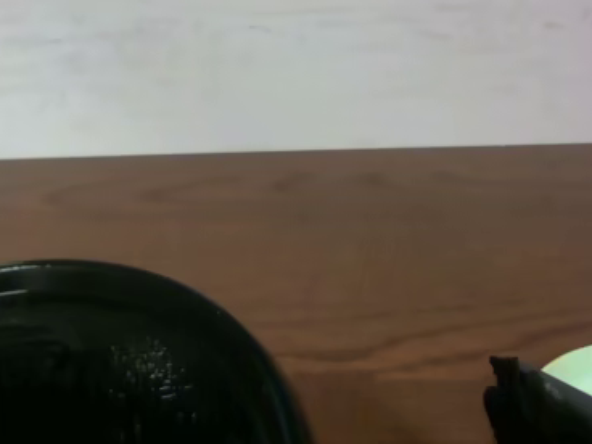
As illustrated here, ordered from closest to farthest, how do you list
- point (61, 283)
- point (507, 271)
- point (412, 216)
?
point (61, 283) < point (507, 271) < point (412, 216)

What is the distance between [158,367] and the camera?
0.312 m

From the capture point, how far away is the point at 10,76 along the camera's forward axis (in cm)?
55.4

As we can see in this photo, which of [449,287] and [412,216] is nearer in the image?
[449,287]

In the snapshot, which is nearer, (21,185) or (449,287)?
(449,287)

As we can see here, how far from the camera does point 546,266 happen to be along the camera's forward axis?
0.428 metres

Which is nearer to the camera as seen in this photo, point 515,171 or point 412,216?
point 412,216

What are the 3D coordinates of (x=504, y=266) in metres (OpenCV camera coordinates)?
(0.157, 0.034, 0.426)

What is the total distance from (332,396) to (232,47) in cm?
39.4

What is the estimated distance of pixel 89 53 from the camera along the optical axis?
549 mm

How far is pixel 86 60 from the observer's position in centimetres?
55.2

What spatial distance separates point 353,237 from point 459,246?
8.5cm

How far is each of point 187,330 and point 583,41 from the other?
522 mm

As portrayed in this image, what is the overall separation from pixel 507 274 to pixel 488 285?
23mm

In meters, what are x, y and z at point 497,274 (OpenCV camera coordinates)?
(0.149, 0.039, 0.417)

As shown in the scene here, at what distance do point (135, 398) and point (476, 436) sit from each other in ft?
0.614

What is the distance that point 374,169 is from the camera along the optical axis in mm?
574

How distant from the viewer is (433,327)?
0.362 metres

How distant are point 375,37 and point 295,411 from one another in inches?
16.66

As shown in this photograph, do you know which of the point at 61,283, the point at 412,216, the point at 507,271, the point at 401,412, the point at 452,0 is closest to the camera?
the point at 401,412

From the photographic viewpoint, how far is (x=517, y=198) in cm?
52.4

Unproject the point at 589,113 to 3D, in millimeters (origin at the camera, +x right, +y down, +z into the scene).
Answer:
(324, -122, 635)

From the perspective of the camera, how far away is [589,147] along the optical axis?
2.078ft
